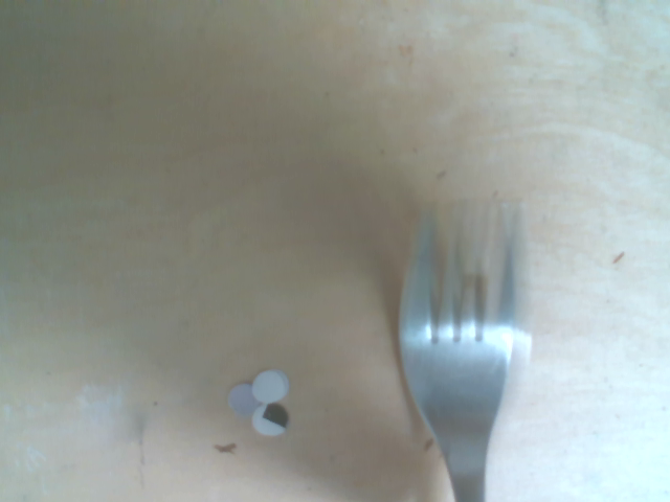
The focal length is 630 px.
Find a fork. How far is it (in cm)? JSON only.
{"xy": [456, 335], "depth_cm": 15.5}
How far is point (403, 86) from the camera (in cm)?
16.1
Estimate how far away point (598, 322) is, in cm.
16.6
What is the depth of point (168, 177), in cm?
16.0
